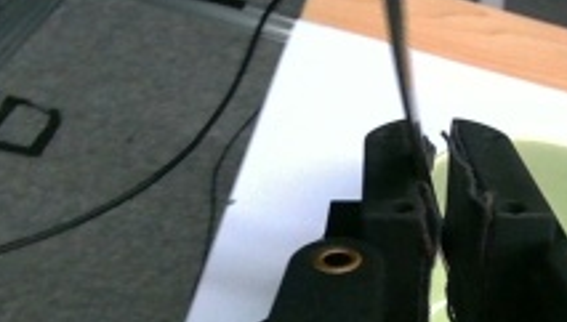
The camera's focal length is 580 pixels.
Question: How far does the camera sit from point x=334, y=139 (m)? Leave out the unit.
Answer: 0.260

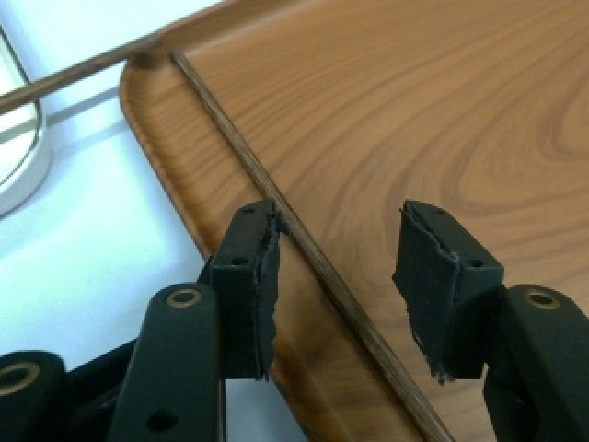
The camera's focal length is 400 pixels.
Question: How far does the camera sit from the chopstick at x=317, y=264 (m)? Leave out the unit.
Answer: 0.125

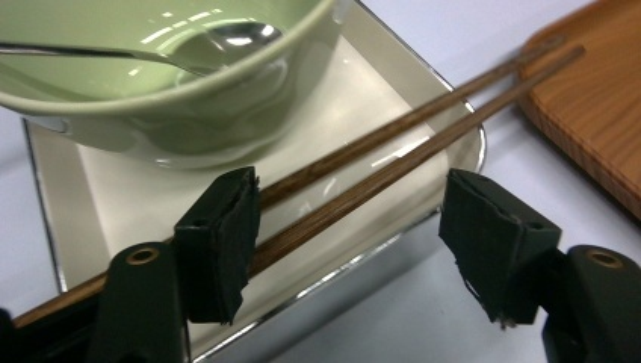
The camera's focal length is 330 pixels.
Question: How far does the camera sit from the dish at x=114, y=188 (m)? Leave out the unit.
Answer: 0.133

